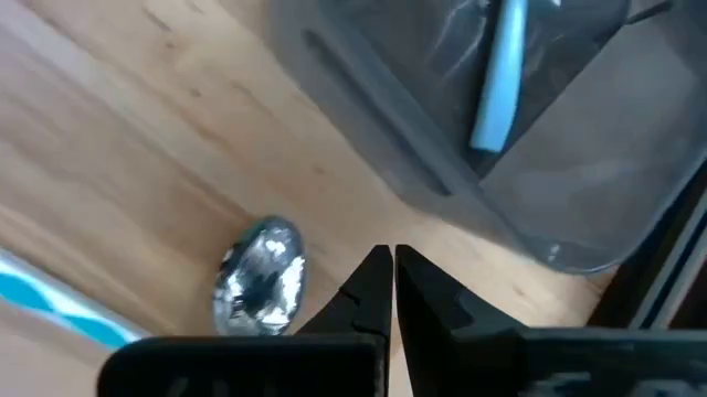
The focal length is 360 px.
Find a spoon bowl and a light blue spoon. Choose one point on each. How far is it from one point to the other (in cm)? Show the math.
Spoon bowl: at (262, 276), depth ≈ 14.5 cm
Light blue spoon: at (497, 78), depth ≈ 16.5 cm
Gap in the image plane ≈ 13.5 cm
Depth gap = 16.5 - 14.5 = 2.0 cm
Total distance = √(gap in the image plane² + depth gap²) = √(13.5² + 2.0²) = 13.6 cm
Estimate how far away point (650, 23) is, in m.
0.19
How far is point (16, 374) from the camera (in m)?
0.13
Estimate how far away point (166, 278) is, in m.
0.14
